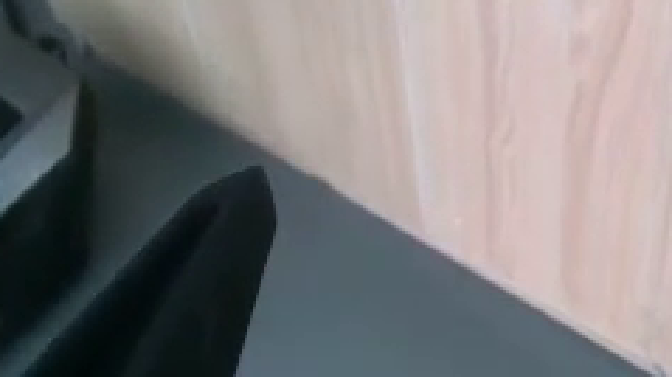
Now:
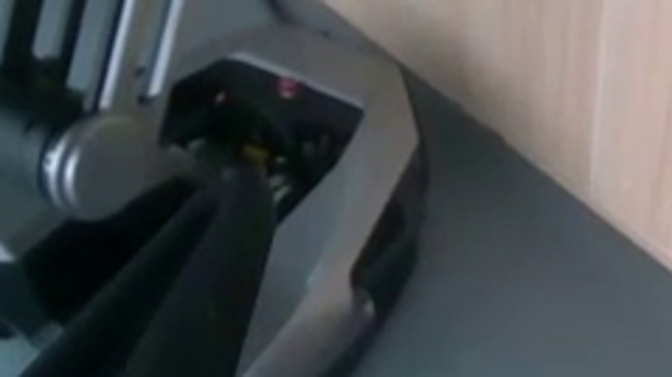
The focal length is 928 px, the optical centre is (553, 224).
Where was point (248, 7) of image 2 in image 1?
hidden
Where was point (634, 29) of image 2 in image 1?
[437, 66]
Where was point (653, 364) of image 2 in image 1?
out of view
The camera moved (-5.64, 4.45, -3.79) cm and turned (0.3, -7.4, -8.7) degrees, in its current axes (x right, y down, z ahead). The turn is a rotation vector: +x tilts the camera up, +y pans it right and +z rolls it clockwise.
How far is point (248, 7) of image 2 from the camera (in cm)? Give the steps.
In image 1: hidden, so can't triangulate
Estimated depth ≈ 149.7 cm
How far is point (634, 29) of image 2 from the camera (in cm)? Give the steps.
In image 1: (437, 66)
Lens distortion: small
Corrected for the turn = (437, 66) rotated by (-0.3, 7.4, 8.7) degrees = (582, 65)
Parallax in x = 582 - 634 = -52 px
Pixels from centre = 582 - 553 = 29 px
Depth = (focal length * move right - pixels from centre * move ahead) / parallax = (928 * (-5.64) - 29 * (-3.79)) / (-52) = (-5233.92 - (-109.91)) / (-52) = -5124.01 / (-52) = 98.5 cm
